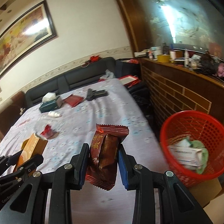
Given the dark red snack wrapper at (105, 153) and the spot at (183, 99), the farther one from the lens is the spot at (183, 99).
From the camera's viewpoint, the farther of the spot at (111, 42) and the orange carton at (32, 148) is the spot at (111, 42).
Between the spot at (118, 190) and the spot at (72, 168), the one that comes first in depth is the spot at (72, 168).
Along the camera's viewing axis, the spot at (81, 170) is 3 inches out.
From where the picture was taken, the spot at (129, 170) is about 3 inches away.
